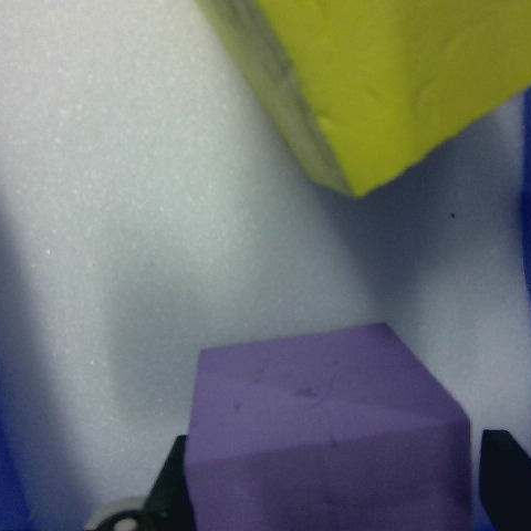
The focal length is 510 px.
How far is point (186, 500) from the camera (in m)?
0.118
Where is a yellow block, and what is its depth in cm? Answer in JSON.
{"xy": [417, 77], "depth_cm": 8.9}
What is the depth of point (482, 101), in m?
0.091
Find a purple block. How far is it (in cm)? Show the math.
Position in the image: (324, 426)
Endpoints: (189, 427), (469, 427)
Apparent span = 469 - 189 = 280 px
Real span ~ 6.1 cm
Distance from the camera = focal length * real span / apparent span = 510 * 6.1 / 280 = 11.1 cm
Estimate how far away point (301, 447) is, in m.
0.104
